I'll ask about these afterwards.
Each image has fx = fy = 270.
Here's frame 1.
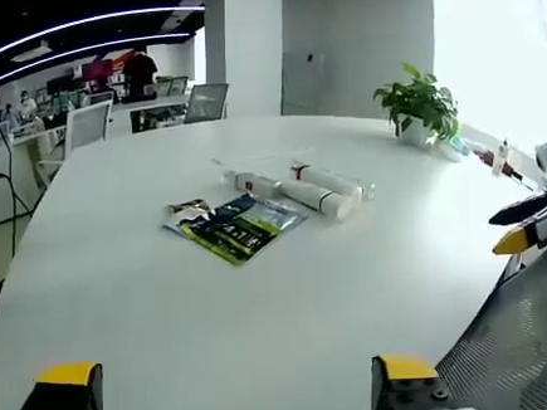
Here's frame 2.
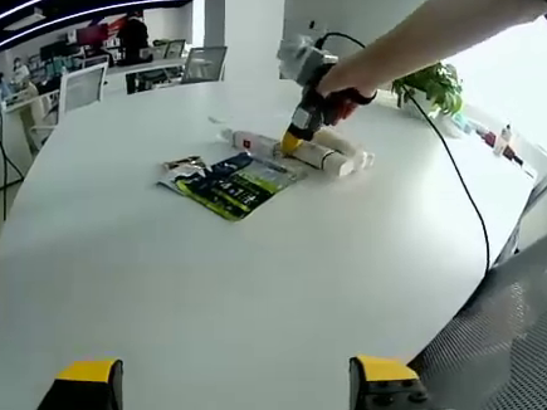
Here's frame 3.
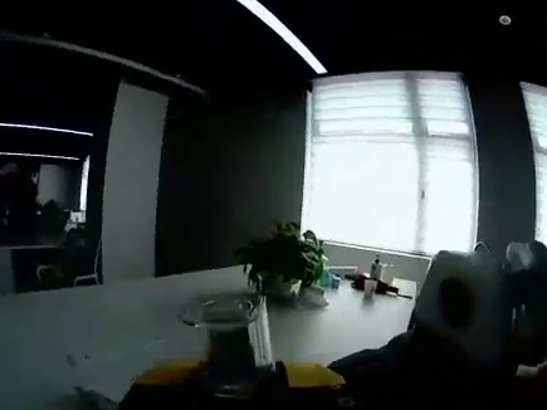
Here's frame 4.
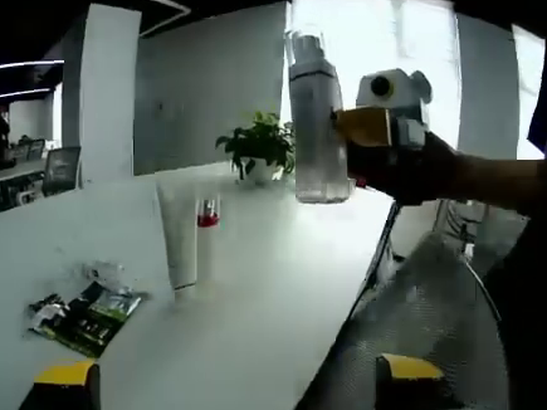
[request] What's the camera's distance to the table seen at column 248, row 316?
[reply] 366 mm
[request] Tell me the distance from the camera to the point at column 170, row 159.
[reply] 3470 mm
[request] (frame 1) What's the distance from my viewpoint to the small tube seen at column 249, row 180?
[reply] 471 mm
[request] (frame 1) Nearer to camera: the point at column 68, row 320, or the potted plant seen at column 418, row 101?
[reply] The point at column 68, row 320
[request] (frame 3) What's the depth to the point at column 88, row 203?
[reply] 2636 mm
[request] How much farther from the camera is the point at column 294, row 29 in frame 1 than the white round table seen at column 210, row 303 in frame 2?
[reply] 3225 mm
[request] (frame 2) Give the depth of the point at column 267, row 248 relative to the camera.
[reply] 272 mm
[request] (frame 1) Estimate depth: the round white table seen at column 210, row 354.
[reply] 198 mm
